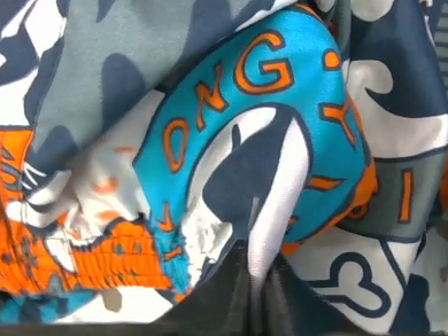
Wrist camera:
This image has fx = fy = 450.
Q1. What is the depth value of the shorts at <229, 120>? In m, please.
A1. 0.14 m

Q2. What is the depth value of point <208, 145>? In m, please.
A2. 0.15 m

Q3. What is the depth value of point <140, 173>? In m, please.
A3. 0.17 m

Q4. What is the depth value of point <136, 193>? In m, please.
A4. 0.18 m

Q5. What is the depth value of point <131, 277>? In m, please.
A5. 0.20 m

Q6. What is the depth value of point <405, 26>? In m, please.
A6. 0.15 m

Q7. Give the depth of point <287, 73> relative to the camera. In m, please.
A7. 0.13 m

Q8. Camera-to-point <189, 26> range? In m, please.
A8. 0.13 m

